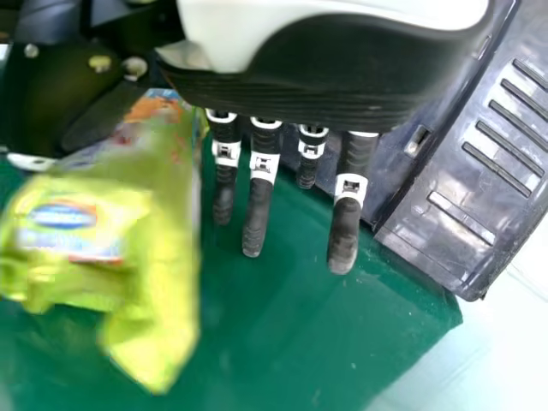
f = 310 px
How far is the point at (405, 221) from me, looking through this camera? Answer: 0.180 m.
